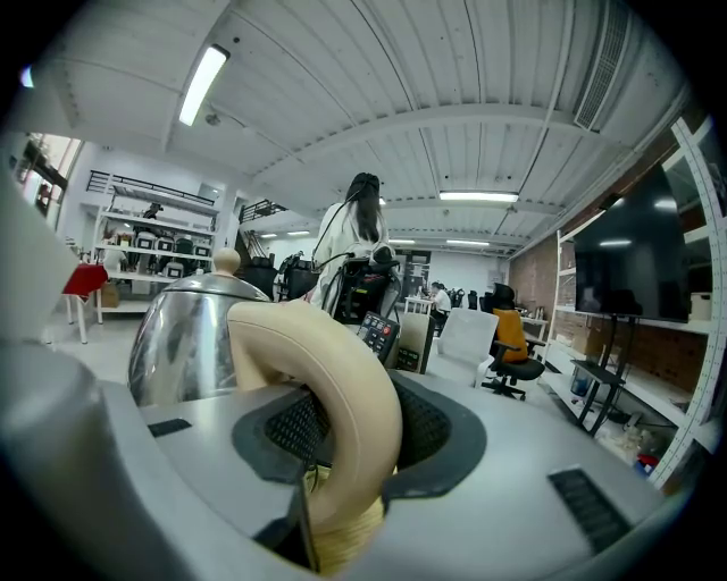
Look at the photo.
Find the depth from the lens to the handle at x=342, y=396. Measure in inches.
2.8 in
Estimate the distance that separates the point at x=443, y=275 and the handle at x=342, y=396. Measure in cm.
543.3 cm
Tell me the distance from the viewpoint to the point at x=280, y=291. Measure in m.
2.648 m
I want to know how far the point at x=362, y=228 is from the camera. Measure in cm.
73.7 cm
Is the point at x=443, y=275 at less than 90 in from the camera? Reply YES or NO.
NO
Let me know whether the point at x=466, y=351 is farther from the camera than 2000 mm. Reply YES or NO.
NO
